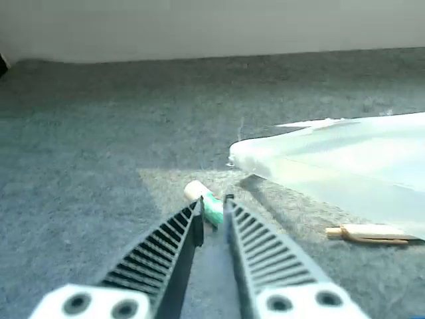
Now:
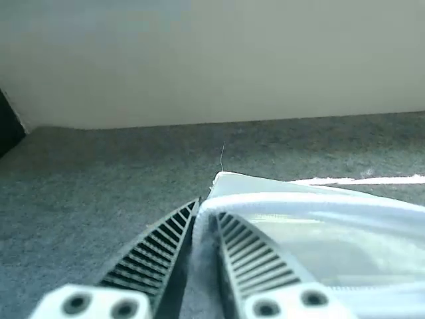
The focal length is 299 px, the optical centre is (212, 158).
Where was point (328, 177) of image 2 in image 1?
[342, 118]
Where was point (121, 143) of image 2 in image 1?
[111, 79]
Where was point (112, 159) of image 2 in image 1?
[101, 97]
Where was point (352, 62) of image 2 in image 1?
out of view
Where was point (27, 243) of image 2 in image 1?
[7, 187]
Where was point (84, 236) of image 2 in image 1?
[70, 180]
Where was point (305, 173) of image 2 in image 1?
[316, 113]
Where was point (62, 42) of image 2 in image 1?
out of view
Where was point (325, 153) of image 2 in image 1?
[342, 92]
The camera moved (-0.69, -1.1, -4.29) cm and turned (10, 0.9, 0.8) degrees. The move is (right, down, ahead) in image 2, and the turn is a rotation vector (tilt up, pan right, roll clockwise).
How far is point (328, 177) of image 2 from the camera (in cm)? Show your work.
Match in image 1: (342, 118)
Lens distortion: small
With the camera's turn undone = (342, 118) rotated by (-10, -0.9, -0.8) degrees = (335, 169)
Parallax in y = 169 − 177 = -8 px, too small to triangulate
Depth ≈ 38.5 cm
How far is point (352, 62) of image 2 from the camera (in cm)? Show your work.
Match in image 1: out of view, so can't triangulate
Depth ≈ 44.5 cm
